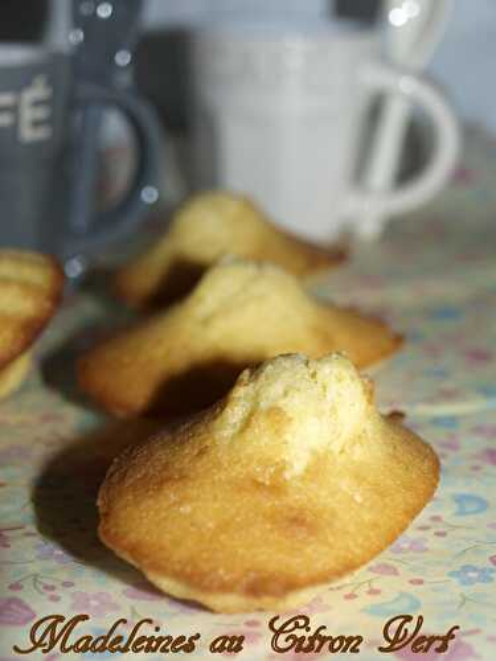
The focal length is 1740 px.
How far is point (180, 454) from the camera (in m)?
0.359
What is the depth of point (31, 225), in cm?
44.9
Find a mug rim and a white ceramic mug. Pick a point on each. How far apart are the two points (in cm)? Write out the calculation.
Mug rim: at (281, 27), depth ≈ 55.1 cm
White ceramic mug: at (303, 120), depth ≈ 52.7 cm
Gap in the image plane ≈ 3.3 cm
Depth gap = 55.1 - 52.7 = 2.4 cm
Distance = √(gap in the image plane² + depth gap²) = √(3.3² + 2.4²) = 4.1 cm
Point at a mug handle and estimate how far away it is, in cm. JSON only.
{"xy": [434, 169], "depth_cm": 54.9}
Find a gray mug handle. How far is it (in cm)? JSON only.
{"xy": [143, 172], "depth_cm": 46.9}
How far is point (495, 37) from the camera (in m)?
0.707
